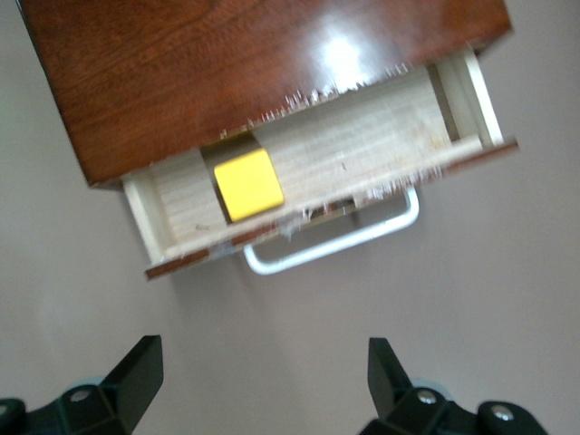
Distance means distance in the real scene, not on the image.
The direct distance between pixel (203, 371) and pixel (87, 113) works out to 358 millimetres.
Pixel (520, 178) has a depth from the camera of 467 millimetres.
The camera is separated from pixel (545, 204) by 467 millimetres.
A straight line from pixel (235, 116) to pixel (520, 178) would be 406 millimetres long.
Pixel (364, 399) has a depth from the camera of 475 millimetres.
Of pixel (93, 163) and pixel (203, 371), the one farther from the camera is pixel (203, 371).
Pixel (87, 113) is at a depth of 268 millimetres.
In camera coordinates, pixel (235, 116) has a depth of 262 millimetres.
